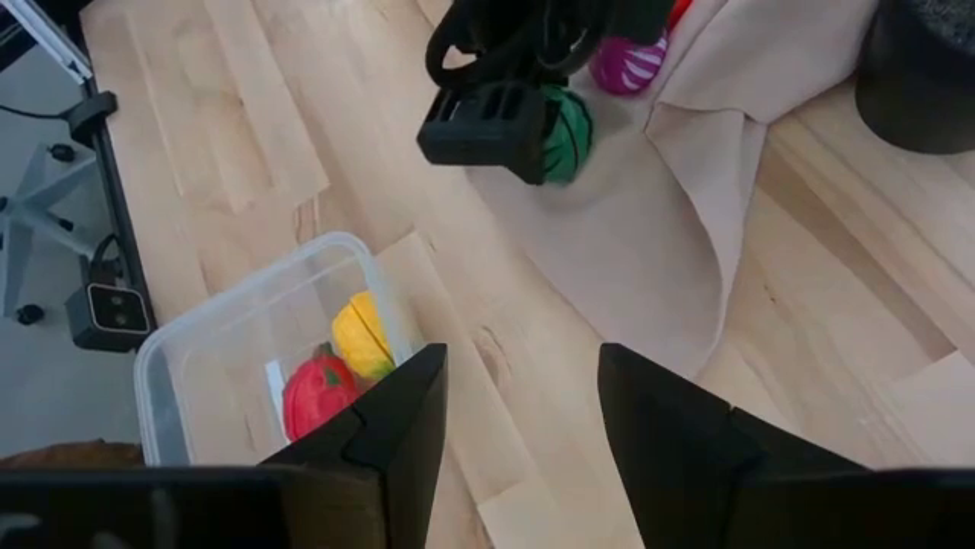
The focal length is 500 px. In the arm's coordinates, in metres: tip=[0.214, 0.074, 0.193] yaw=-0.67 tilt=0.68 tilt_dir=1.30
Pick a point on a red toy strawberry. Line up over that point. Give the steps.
Red toy strawberry: pixel (320, 389)
Where the gripper would land: (604, 395)
Offset right in the picture ~ -0.171 m
Offset up in the picture ~ 0.003 m
Picture right, in the arm's axes = (cos(yaw), sin(yaw)) = (cos(-0.67), sin(-0.67)) = (0.784, -0.621)
Picture up, in the arm's axes = (-sin(yaw), cos(yaw)) = (0.621, 0.784)
Move = offset right * picture right + offset up * picture up = -0.171 * (0.784, -0.621) + 0.003 * (0.621, 0.784) = (-0.132, 0.109) m
Target = tip + move = (0.214, 0.074) + (-0.132, 0.109) = (0.082, 0.183) m
Length of the move = sqrt((-0.132)**2 + 0.109**2) = 0.171 m
Lined up already (within 0.02 m)? 0.171 >= 0.02, so no
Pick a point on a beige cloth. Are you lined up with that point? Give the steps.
Beige cloth: pixel (631, 235)
Where the gripper would land: (604, 395)
Offset right in the picture ~ 0.023 m
Offset up in the picture ~ 0.101 m
Picture right, in the arm's axes = (cos(yaw), sin(yaw)) = (cos(-0.67), sin(-0.67)) = (0.784, -0.621)
Picture up, in the arm's axes = (-sin(yaw), cos(yaw)) = (0.621, 0.784)
Move = offset right * picture right + offset up * picture up = 0.023 * (0.784, -0.621) + 0.101 * (0.621, 0.784) = (0.081, 0.065) m
Target = tip + move = (0.214, 0.074) + (0.081, 0.065) = (0.295, 0.139) m
Length of the move = sqrt(0.081**2 + 0.065**2) = 0.104 m
Lined up (within 0.02 m)? 0.104 >= 0.02, so no
